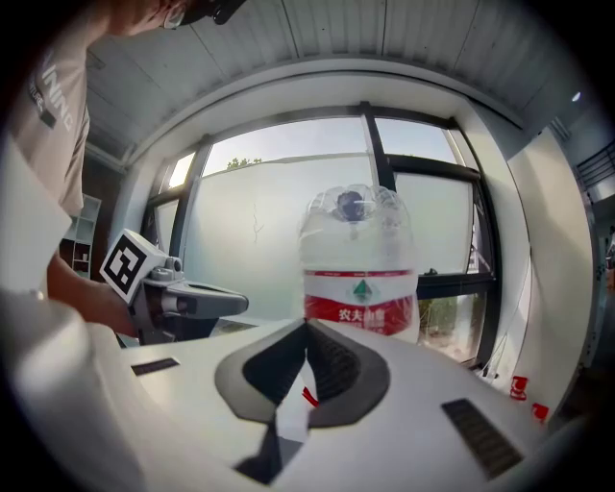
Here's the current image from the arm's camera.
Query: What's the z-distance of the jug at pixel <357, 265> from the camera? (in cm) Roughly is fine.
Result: 20
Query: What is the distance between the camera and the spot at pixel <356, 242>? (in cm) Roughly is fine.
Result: 21
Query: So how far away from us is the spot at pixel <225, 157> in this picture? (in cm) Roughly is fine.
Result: 119
